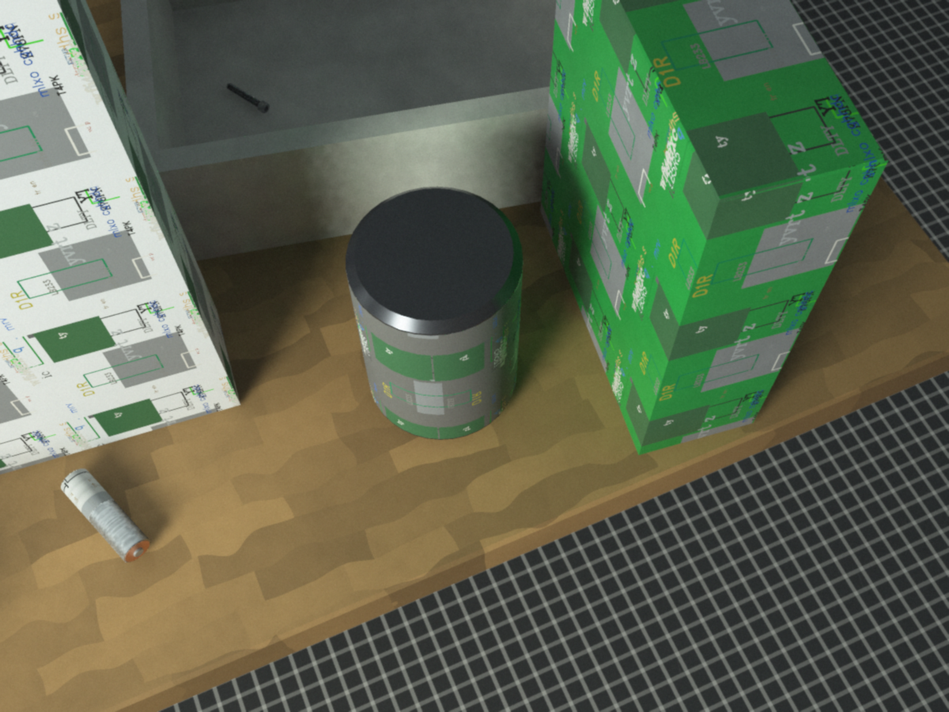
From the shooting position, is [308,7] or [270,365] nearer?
[270,365]

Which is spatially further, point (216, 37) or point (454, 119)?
point (216, 37)

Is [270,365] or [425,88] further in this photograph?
[425,88]

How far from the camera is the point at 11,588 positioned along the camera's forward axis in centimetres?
48.7

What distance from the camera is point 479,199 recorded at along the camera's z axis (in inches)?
17.88

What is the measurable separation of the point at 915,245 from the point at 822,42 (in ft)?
4.921

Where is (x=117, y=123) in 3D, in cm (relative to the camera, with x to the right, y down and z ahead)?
(-12.1, -7.9, 36.1)

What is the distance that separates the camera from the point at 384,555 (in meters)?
0.493

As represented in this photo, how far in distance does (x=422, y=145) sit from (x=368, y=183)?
3.7cm

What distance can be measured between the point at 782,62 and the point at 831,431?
127.9 centimetres

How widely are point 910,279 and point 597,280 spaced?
0.181 m

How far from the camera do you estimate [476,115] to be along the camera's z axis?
522 millimetres

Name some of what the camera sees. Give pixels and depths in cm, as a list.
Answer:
- can (437, 308): 42.8 cm
- box (697, 198): 35.5 cm

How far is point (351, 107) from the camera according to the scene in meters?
0.620

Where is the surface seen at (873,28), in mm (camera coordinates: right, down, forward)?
(727, -597, 1945)

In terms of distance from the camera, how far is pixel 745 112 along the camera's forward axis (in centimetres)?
35.7

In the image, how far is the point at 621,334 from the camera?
489 mm

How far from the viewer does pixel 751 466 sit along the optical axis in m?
1.533
